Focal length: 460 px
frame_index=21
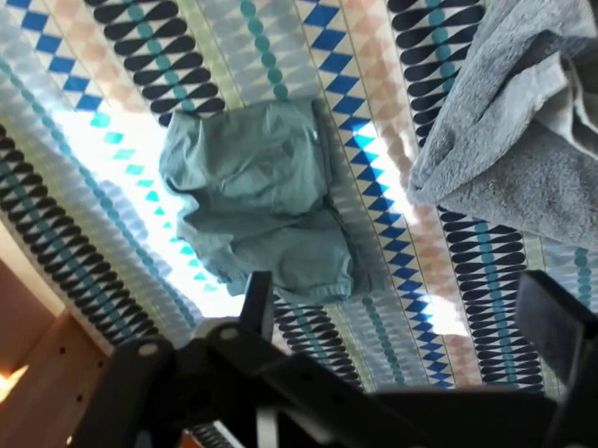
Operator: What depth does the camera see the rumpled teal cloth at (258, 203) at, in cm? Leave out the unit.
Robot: 59.0
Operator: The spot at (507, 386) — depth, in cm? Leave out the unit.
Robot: 77.8
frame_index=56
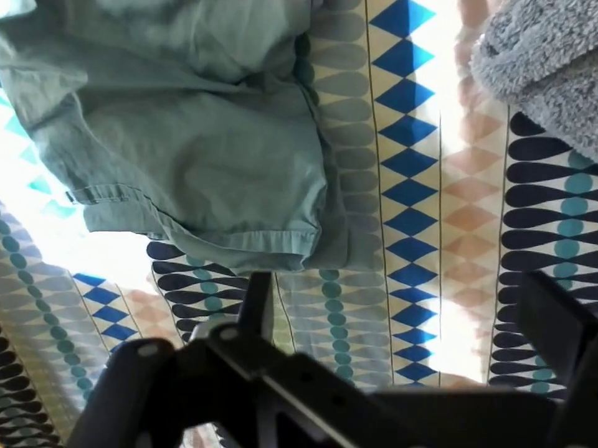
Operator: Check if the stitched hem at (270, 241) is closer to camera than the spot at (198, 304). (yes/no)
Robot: Yes
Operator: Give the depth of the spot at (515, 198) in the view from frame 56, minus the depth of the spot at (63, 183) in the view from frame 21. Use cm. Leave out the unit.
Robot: -33.0
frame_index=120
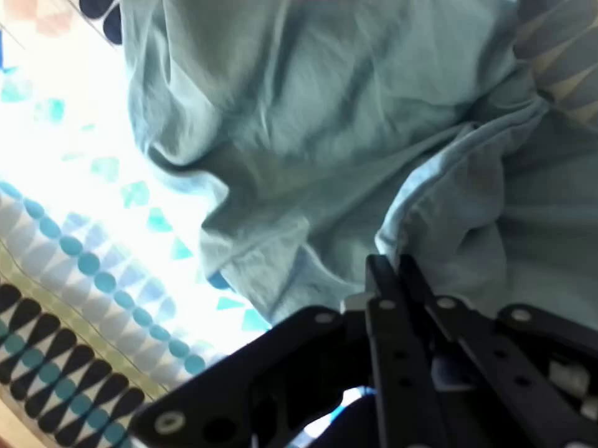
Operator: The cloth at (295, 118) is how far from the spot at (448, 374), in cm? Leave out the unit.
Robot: 17.0
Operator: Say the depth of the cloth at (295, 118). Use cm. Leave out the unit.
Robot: 24.9
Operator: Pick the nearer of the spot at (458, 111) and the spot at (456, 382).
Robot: spot at (456, 382)
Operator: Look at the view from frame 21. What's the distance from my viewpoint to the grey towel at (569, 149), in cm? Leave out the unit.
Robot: 48.2
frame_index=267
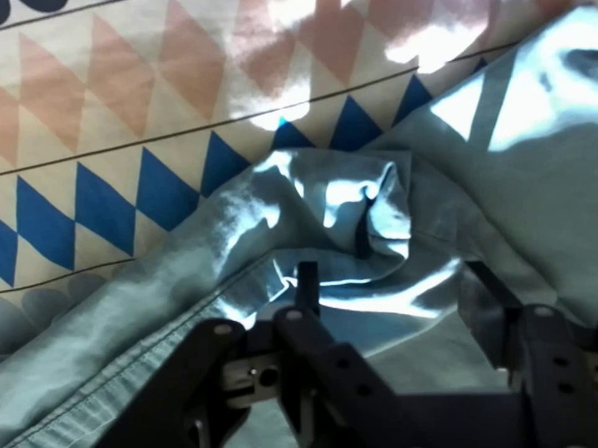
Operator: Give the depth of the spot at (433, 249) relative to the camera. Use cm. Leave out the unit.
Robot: 16.1
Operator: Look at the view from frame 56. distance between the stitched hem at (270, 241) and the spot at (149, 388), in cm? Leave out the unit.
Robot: 22.4
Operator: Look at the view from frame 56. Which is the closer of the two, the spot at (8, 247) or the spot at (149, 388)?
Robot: spot at (149, 388)
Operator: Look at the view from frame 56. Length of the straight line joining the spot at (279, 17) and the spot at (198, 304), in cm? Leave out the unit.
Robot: 28.1
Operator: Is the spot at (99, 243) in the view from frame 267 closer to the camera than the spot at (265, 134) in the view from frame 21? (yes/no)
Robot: Yes
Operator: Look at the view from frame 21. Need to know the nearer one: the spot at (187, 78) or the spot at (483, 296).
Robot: spot at (187, 78)
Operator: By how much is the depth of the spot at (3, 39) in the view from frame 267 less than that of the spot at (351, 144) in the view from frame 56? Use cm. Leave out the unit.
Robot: 18.6
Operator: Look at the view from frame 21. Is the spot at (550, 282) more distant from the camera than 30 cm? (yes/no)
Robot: No
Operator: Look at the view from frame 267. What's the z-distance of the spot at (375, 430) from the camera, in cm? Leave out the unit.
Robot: 7.4
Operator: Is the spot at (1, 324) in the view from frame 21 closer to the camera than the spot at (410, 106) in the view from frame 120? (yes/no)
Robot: No
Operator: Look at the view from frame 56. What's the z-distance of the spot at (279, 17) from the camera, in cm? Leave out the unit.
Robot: 27.0
